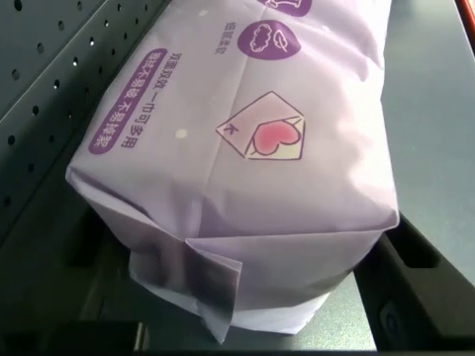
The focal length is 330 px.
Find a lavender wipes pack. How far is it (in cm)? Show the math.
Position in the image: (230, 168)
Endpoints: (66, 175), (390, 163)
Span in pixels = sqrt((390 - 66)^2 + (175 - 163)^2) = 324 px
Physical span ≈ 8.1 cm
Depth = focal length * physical span / span in pixels = 330 * 8.1 / 324 = 8.2 cm
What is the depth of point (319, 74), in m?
0.096
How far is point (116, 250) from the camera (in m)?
0.089
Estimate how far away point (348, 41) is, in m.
0.111
